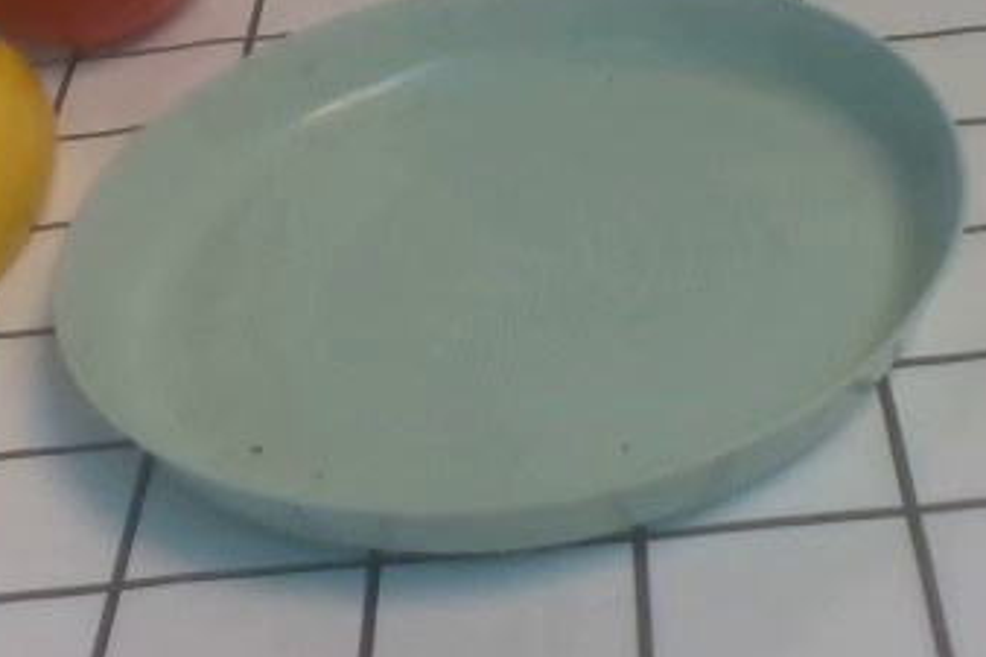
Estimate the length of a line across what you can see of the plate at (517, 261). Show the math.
Real size ≈ 19.1 cm
Edges: (64, 348), (961, 179)
Apparent size = √((961 - 64)² + (348 - 179)²) = 913 px
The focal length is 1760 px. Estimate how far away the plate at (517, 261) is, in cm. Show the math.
Depth = focal length × real size / apparent size = 1760 × 19.1 / 913 = 36.8 cm
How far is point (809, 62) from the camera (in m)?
0.424
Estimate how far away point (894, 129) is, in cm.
40.1
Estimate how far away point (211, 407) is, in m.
0.371
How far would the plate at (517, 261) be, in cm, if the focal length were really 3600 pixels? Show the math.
Depth = focal length × real size / apparent size = 3600 × 19.1 / 913 = 75.3 cm
